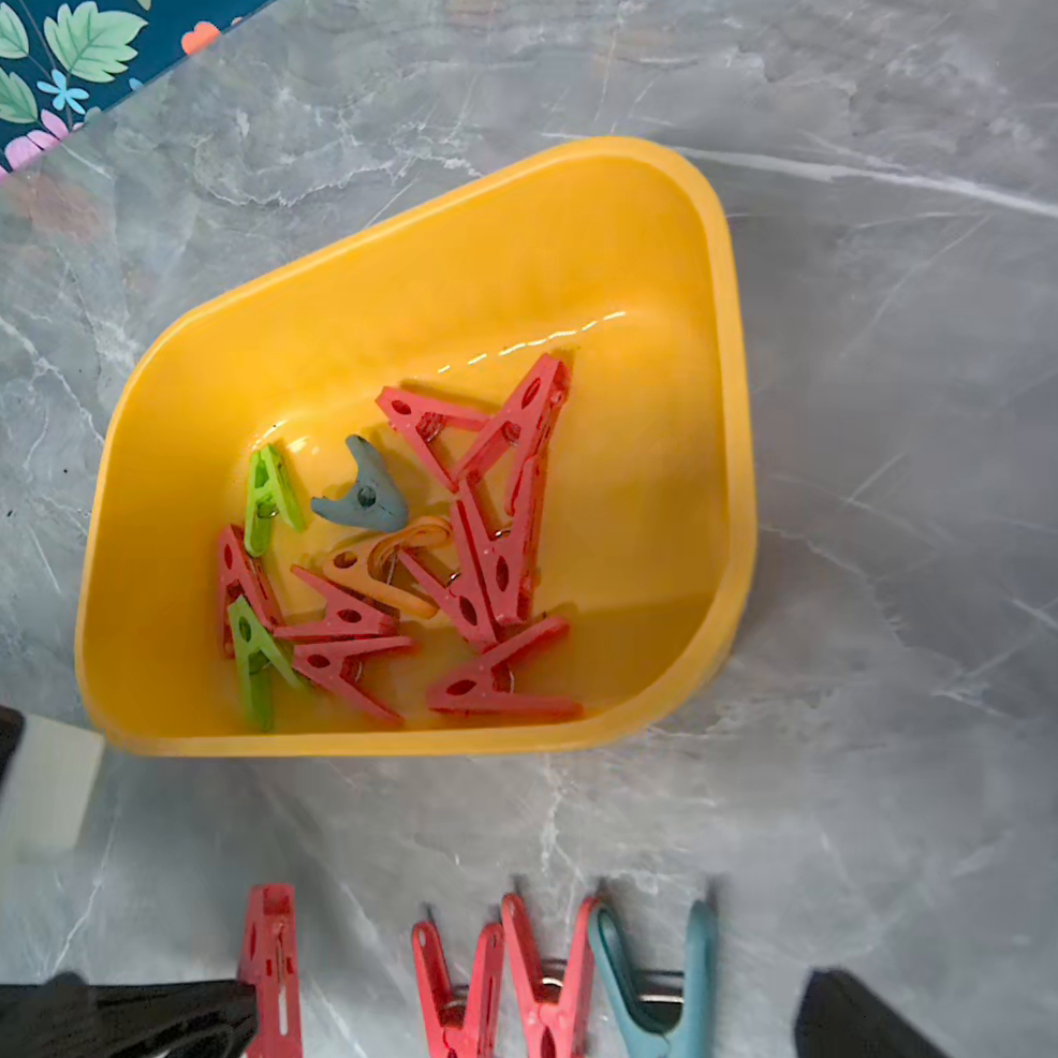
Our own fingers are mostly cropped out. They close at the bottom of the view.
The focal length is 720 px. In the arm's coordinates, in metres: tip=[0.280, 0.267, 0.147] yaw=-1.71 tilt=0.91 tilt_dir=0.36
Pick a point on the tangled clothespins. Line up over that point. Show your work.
Tangled clothespins: pixel (469, 529)
Spot straight below the gripper: (683, 922)
Gap right in the picture ≈ -0.059 m
Gap up in the picture ≈ 0.121 m
Picture right, in the arm's axes = (cos(yaw), sin(yaw)) = (cos(-1.71), sin(-1.71)) = (-0.139, -0.990)
Picture up, in the arm's axes = (-sin(yaw), cos(yaw)) = (0.990, -0.139)
Move = gap right * picture right + gap up * picture up = -0.059 * (-0.139, -0.990) + 0.121 * (0.990, -0.139) = (0.128, 0.042) m
Goal = tip + move = (0.280, 0.267) + (0.128, 0.042) = (0.408, 0.309) m
Length of the move = sqrt(0.128^2 + 0.042^2) = 0.135 m
Lined up already (within 0.02 m)? 0.135 >= 0.02, so no
